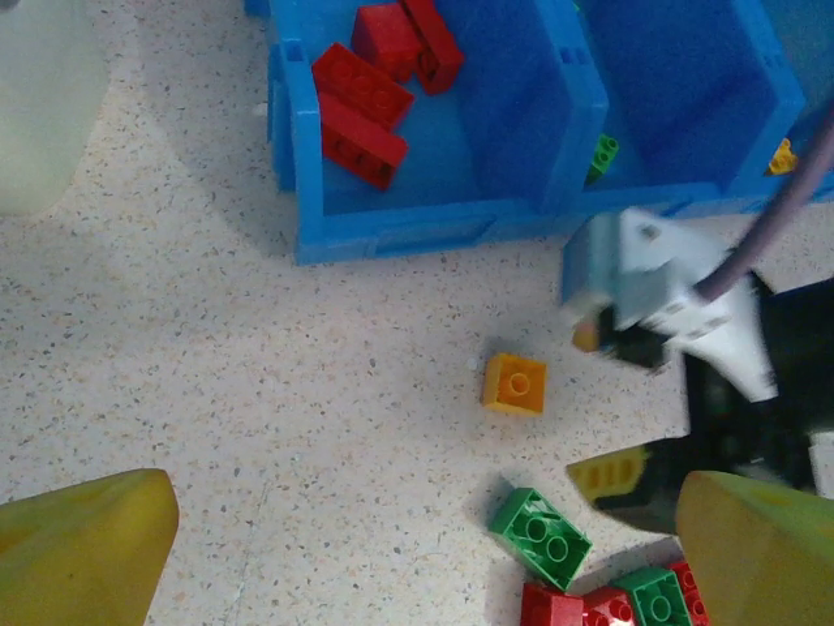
Q1. find the forward offset of the blue tray at column 430, row 232 from the fingertips along the approach axis
Report lengths in centimetres. Number only.
A1. 21.2

Q2. gripper axis vs the blue tray at column 430, row 232: inside 4 centimeters? Return a boolean.
A2. True

